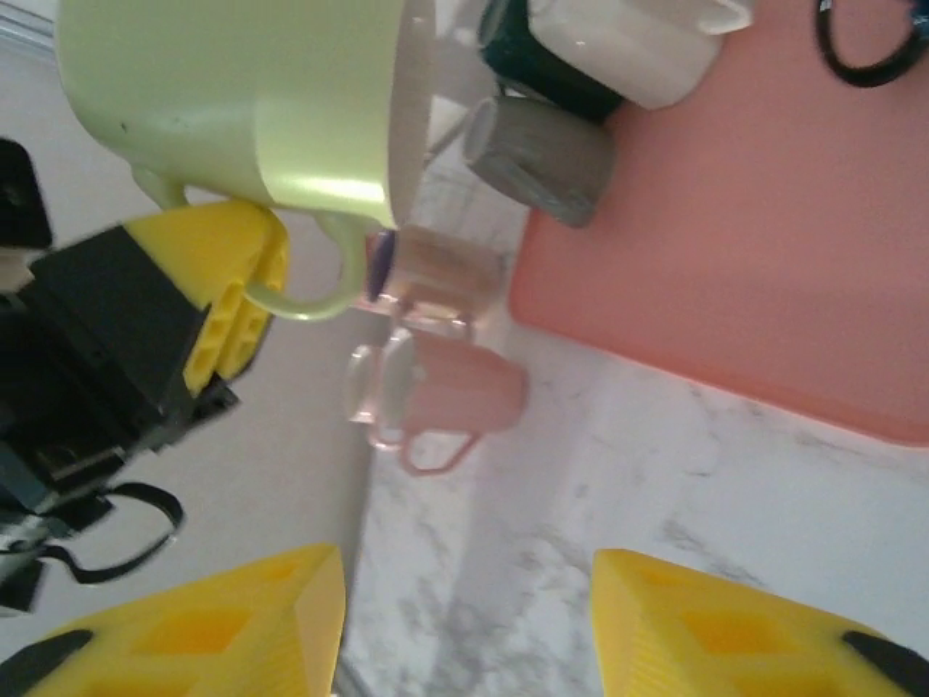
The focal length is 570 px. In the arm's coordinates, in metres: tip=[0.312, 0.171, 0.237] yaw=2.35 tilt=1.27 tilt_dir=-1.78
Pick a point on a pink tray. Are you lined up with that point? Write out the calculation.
Pink tray: at (749, 262)
Where the gripper would land if lowered straight down: right of the image
Error right in the image: about -0.061 m
Error up in the image: about 0.183 m
Image right, in the arm's axes = (cos(yaw), sin(yaw)) = (cos(2.35), sin(2.35)) = (-0.703, 0.711)
Image up, in the arm's axes = (-sin(yaw), cos(yaw)) = (-0.711, -0.703)
Move = error right * image right + error up * image up = -0.061 * (-0.703, 0.711) + 0.183 * (-0.711, -0.703) = (-0.087, -0.172) m
Goal = tip + move = (0.312, 0.171) + (-0.087, -0.172) = (0.225, -0.001) m
Distance to move = sqrt((-0.087)^2 + (-0.172)^2) = 0.193 m
Lined up (within 0.02 m)? 0.193 >= 0.02, so no
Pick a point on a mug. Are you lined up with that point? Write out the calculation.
Mug: at (546, 159)
Where the gripper would land if lowered straight down: right of the image
Error right in the image: about -0.155 m
Error up in the image: about 0.319 m
Image right, in the arm's axes = (cos(yaw), sin(yaw)) = (cos(2.35), sin(2.35)) = (-0.703, 0.711)
Image up, in the arm's axes = (-sin(yaw), cos(yaw)) = (-0.711, -0.703)
Move = error right * image right + error up * image up = -0.155 * (-0.703, 0.711) + 0.319 * (-0.711, -0.703) = (-0.118, -0.334) m
Goal = tip + move = (0.312, 0.171) + (-0.118, -0.334) = (0.194, -0.163) m
Distance to move = sqrt((-0.118)^2 + (-0.334)^2) = 0.354 m
Lined up (within 0.02 m)? 0.354 >= 0.02, so no
